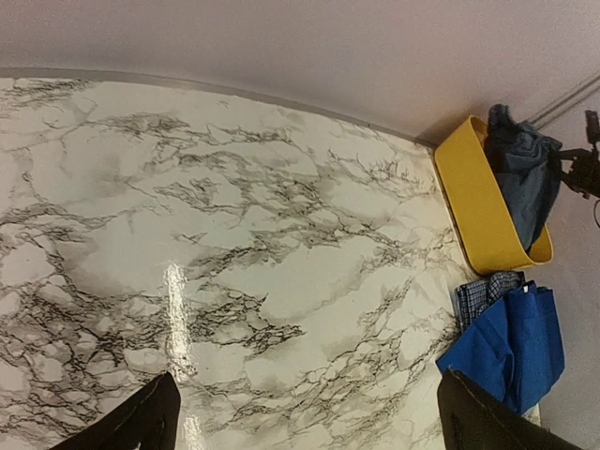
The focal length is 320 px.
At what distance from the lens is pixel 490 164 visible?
515mm

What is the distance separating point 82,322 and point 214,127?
0.891 feet

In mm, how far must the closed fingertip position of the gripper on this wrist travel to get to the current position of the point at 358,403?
278

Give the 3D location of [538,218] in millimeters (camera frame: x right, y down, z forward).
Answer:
(419, -22, 464)

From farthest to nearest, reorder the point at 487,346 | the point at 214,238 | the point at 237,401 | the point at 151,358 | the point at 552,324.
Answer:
the point at 552,324 → the point at 487,346 → the point at 214,238 → the point at 237,401 → the point at 151,358

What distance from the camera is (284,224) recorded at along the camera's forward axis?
371 mm

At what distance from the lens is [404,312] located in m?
0.409

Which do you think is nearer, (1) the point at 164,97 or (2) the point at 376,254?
(1) the point at 164,97

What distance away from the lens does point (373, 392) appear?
0.338 m

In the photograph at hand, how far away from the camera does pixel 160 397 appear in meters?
0.081

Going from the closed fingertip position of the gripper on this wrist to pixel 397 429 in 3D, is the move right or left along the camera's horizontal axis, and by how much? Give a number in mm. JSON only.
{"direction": "right", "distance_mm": 113}

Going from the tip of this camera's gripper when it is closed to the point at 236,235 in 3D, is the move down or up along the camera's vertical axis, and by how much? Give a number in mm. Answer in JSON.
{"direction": "up", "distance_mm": 48}

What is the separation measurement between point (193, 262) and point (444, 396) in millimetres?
265

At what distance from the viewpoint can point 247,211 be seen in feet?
1.154

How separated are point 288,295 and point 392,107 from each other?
1.275 ft

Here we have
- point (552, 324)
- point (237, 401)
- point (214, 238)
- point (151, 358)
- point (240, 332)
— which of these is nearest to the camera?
point (151, 358)

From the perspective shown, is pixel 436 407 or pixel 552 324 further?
pixel 552 324

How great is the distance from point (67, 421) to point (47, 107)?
33.7 centimetres

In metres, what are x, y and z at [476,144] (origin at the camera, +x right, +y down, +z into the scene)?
(0.305, -0.154, 0.495)

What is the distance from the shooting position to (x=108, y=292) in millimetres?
247

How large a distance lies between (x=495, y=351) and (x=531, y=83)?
0.517 meters

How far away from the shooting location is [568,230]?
1.801ft

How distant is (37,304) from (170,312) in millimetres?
131

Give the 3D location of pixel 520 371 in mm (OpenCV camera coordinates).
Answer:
(322, 210, 366)

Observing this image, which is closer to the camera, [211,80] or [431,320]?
[211,80]

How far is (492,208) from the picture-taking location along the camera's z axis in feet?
1.534

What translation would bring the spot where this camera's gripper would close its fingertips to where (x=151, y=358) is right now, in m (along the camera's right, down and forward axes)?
(-0.139, 0.061, 0.152)
